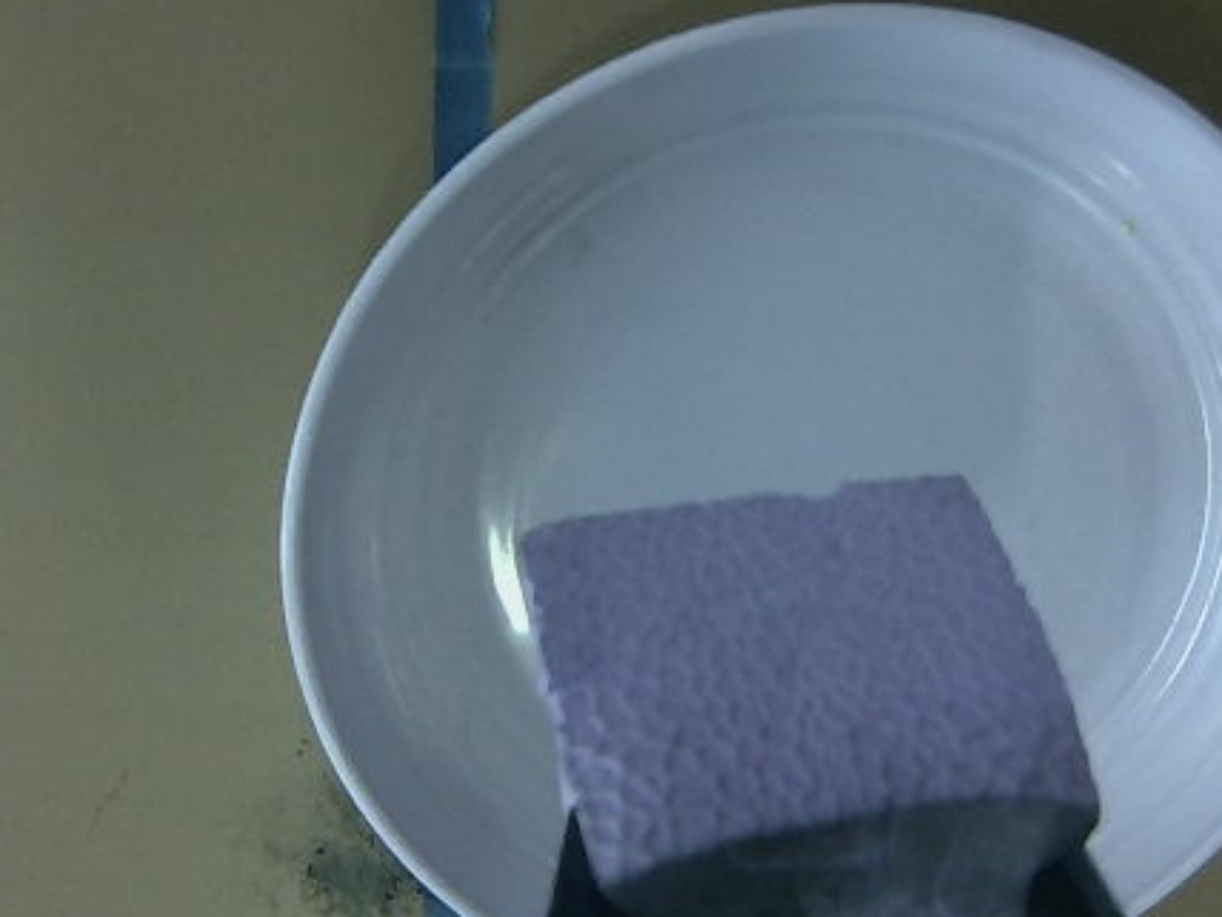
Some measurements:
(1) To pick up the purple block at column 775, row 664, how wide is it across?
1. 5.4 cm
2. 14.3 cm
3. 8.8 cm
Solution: 1
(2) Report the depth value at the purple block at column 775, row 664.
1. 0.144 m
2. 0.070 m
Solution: 1
